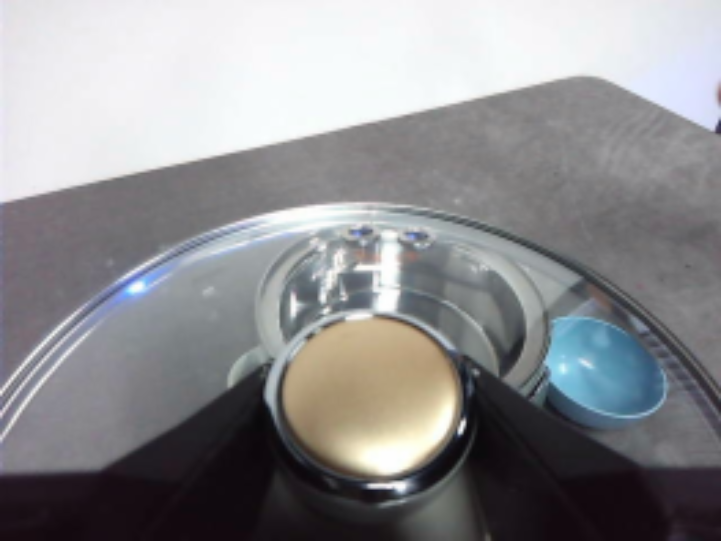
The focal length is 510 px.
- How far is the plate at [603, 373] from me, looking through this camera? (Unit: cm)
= 51.3
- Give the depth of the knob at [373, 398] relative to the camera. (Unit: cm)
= 9.9
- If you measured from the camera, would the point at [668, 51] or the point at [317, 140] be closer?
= point at [317, 140]
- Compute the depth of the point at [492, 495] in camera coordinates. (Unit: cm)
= 10.1
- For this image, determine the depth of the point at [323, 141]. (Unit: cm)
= 86.6
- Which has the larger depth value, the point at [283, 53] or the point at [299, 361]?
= point at [283, 53]
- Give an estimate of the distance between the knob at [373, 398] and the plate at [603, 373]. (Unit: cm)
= 48.1
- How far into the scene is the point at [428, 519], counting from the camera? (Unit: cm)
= 9.6
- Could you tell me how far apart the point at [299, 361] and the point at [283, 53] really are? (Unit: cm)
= 76.4
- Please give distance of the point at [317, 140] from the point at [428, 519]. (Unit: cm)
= 82.4
